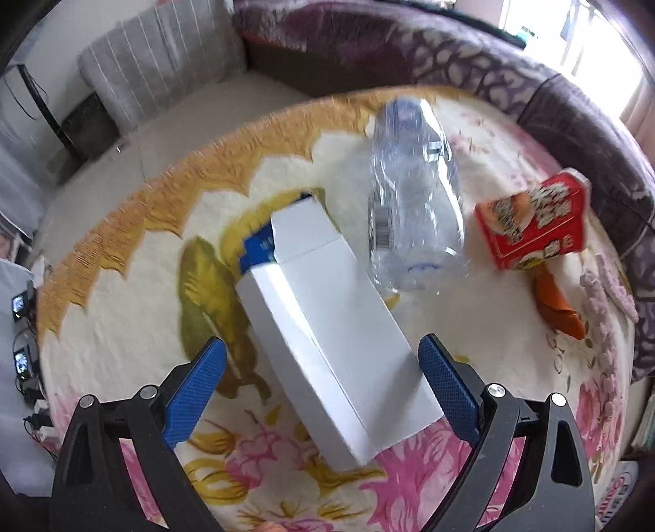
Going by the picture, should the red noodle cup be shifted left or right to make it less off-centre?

Left.

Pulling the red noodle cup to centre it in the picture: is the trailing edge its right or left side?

Right.

